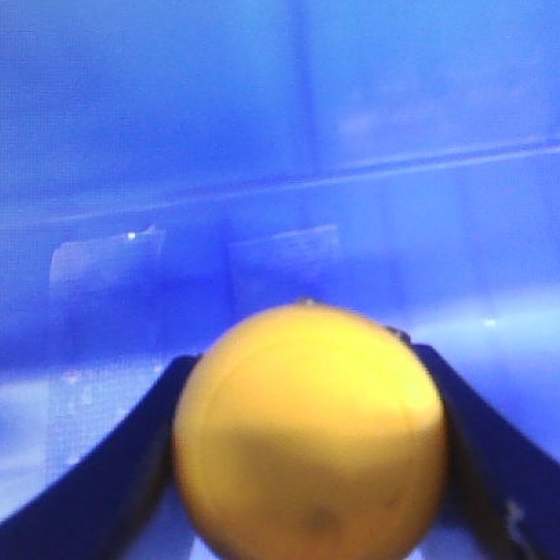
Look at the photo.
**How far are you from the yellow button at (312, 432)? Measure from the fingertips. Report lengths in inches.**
The yellow button at (312, 432) is 1.2 inches away.

